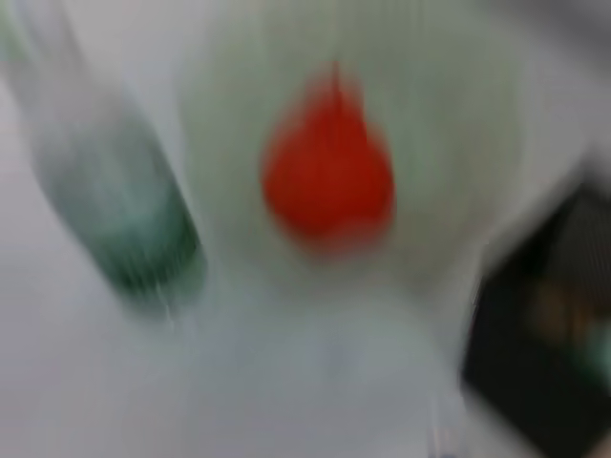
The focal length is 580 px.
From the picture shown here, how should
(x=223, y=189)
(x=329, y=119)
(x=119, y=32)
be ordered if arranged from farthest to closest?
(x=119, y=32) → (x=223, y=189) → (x=329, y=119)

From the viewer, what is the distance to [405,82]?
1.373 feet

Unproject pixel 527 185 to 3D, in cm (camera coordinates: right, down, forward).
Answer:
(14.6, -3.0, 39.5)

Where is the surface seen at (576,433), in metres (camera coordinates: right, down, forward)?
(0.113, 0.087, 0.251)

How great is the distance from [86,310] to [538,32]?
0.41m

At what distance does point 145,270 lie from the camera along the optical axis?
31.5cm

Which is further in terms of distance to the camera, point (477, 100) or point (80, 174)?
point (477, 100)

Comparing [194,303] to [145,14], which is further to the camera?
[145,14]

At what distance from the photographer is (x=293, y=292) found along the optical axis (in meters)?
0.37

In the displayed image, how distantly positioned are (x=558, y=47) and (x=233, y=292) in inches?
12.90

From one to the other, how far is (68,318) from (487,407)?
25.8 centimetres

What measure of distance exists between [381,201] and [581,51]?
24.7 cm

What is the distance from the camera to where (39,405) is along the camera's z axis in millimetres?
341

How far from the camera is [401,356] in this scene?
33.6 cm

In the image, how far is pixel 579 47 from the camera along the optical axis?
46.7 centimetres

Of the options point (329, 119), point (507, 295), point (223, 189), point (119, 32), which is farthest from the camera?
point (119, 32)

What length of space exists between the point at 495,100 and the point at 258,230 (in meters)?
0.19

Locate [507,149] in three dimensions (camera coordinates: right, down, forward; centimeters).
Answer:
(13.8, -5.7, 41.0)

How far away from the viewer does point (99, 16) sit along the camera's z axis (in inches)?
21.21

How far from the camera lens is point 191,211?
406 mm

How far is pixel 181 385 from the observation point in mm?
340

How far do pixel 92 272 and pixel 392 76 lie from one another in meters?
0.25

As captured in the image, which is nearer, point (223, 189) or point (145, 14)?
point (223, 189)
